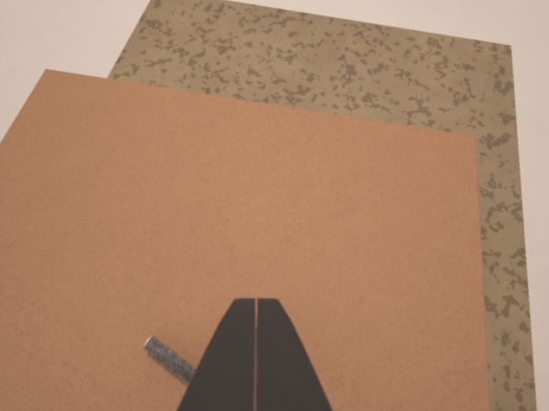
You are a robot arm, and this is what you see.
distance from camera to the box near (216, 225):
16 cm
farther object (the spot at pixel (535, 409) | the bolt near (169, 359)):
The spot at pixel (535, 409)
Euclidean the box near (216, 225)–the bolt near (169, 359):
6 cm
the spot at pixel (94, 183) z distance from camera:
16 cm
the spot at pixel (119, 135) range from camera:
17 cm
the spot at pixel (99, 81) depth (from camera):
19 cm
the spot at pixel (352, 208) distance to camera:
16 cm
